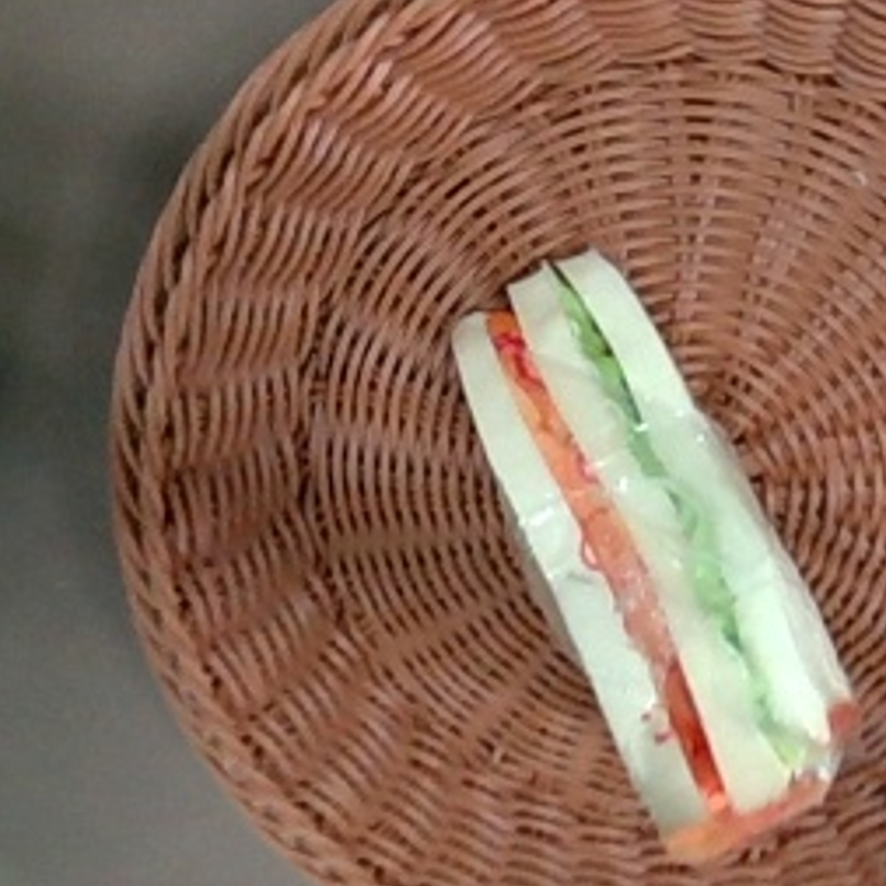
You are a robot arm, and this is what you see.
How much is the width of the sandwich at <691, 625>? No need to be exact.
=> 5 cm
